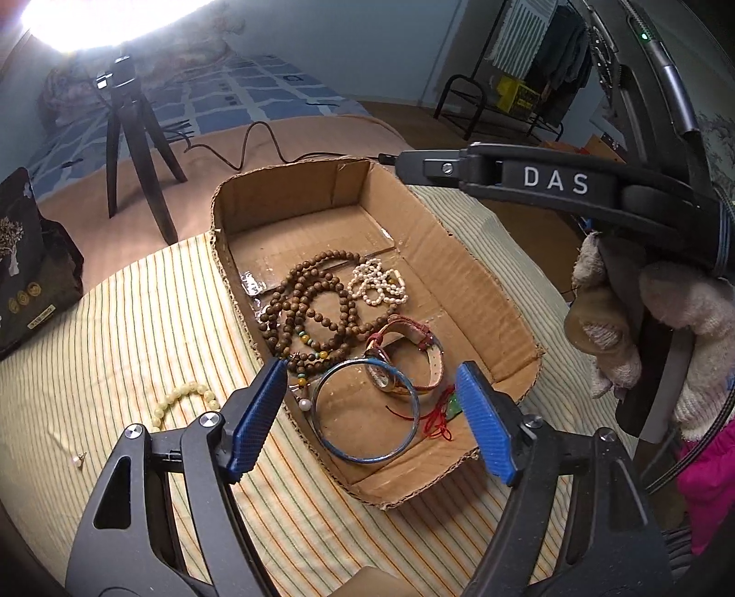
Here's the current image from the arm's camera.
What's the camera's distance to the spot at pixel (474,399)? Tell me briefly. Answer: Maybe 8.7 centimetres.
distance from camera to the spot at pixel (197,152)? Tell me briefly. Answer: Roughly 33.4 centimetres.
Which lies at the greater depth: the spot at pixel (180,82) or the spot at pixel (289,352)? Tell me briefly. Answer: the spot at pixel (180,82)
